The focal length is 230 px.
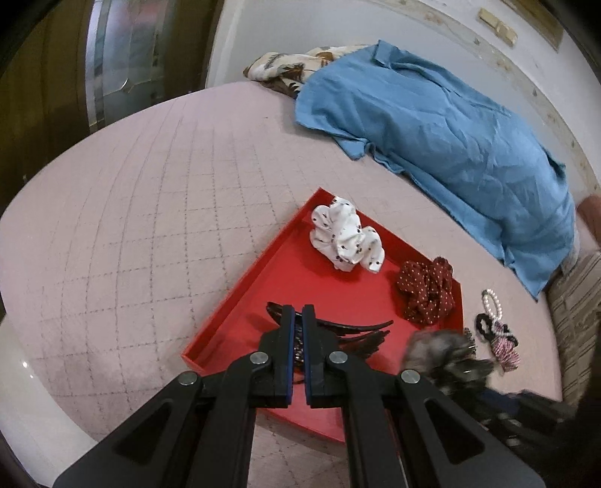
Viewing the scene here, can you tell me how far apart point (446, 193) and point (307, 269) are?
461mm

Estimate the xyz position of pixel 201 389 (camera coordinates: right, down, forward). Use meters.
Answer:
(-0.033, 0.047, 0.063)

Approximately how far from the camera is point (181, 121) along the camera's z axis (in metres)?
0.354

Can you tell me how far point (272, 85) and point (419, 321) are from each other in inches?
27.43

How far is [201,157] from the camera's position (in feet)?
0.975

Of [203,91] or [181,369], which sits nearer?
[181,369]

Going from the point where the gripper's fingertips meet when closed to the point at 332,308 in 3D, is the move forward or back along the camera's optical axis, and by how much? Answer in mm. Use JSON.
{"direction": "forward", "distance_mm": 79}

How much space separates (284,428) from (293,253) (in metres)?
0.164

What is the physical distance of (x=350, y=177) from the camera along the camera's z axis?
390mm

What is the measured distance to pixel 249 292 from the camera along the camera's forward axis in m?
0.190

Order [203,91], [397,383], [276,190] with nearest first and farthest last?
1. [397,383]
2. [276,190]
3. [203,91]

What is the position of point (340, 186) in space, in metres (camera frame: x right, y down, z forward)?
(0.067, -0.104, 0.357)

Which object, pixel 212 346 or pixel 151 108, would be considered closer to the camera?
pixel 212 346

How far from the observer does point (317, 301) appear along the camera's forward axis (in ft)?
0.684

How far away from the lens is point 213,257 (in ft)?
0.671

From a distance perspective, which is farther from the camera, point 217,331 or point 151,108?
point 151,108

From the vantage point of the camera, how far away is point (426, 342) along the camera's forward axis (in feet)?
0.488

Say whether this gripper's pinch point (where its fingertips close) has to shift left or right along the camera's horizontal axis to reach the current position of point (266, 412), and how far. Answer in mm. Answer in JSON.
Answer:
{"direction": "left", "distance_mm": 21}

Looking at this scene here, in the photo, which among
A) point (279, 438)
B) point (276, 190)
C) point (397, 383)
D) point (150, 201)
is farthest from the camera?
point (276, 190)

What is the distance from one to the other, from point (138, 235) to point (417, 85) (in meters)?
0.747

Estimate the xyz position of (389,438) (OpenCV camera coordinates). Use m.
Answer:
(0.023, 0.048, 0.041)

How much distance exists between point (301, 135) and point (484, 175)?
1.501 feet

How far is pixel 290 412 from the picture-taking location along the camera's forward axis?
140 mm

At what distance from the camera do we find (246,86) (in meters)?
0.545

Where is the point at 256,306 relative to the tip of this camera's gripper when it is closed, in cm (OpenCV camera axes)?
(-3.5, 1.1, 5.5)

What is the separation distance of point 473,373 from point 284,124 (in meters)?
0.515

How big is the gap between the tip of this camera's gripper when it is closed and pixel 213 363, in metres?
0.078
